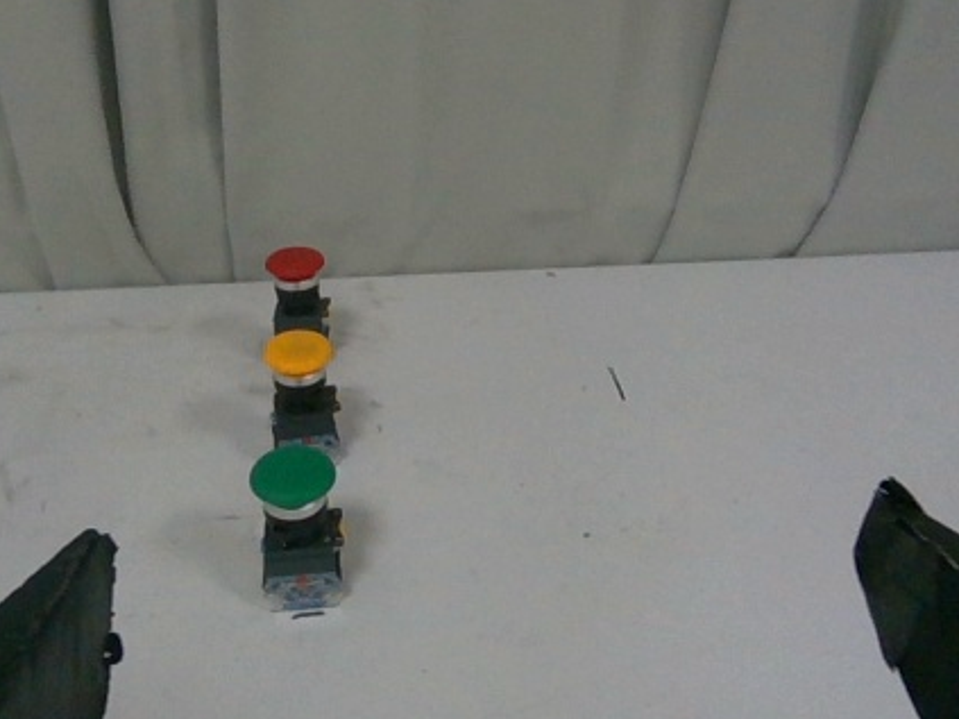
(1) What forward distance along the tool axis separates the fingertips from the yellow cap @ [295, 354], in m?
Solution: About 0.337 m.
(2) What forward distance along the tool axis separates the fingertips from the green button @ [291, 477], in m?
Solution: About 0.234 m.
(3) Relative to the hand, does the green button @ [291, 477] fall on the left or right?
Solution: Left.
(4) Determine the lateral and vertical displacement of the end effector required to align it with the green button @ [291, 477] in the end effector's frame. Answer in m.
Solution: Left 0.048 m and down 0.183 m.
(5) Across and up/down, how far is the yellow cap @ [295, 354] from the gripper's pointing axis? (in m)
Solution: Left 0.054 m and down 0.184 m.
